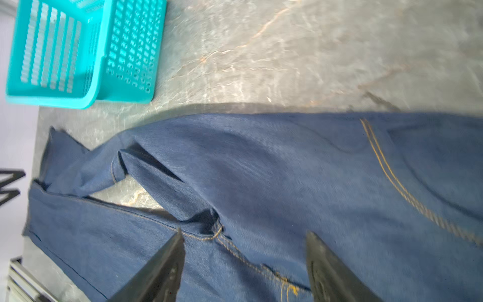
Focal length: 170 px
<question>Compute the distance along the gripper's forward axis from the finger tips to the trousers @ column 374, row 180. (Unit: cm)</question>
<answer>7.3 cm.</answer>
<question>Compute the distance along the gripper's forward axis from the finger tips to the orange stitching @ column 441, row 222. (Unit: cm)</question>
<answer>4.1 cm.</answer>
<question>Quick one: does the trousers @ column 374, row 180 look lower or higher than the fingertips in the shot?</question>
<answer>Higher.</answer>
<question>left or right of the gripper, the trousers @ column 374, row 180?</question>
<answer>Right.</answer>
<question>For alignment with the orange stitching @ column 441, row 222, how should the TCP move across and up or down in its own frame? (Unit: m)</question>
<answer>Right 0.176 m, down 0.036 m.</answer>
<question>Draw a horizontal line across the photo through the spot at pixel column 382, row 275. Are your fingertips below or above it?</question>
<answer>Above.</answer>
